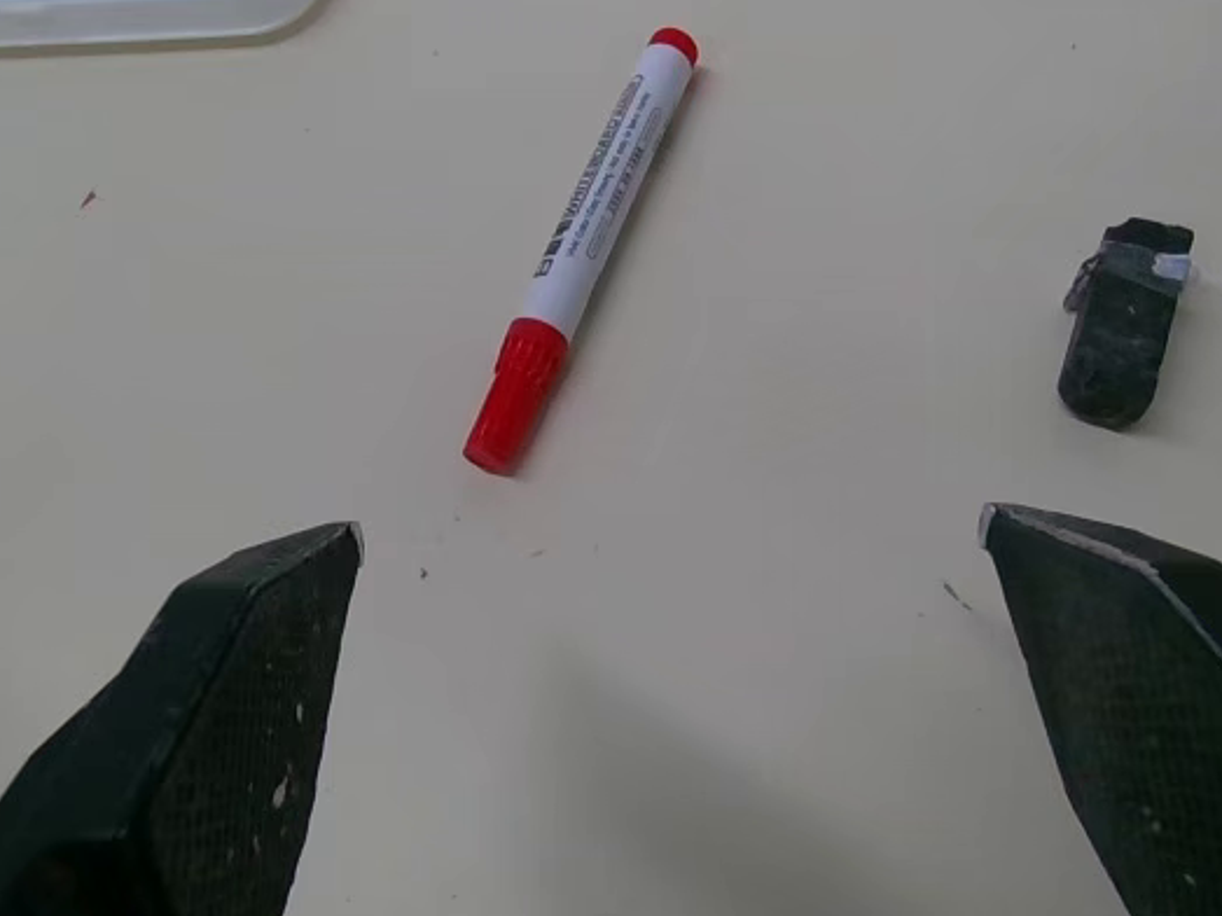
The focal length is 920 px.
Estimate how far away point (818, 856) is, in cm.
12.5
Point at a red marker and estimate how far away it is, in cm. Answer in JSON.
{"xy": [580, 241], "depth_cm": 20.2}
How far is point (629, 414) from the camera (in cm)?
19.3
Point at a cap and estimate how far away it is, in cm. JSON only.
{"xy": [1118, 321], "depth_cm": 16.5}
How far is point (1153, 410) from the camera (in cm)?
16.9
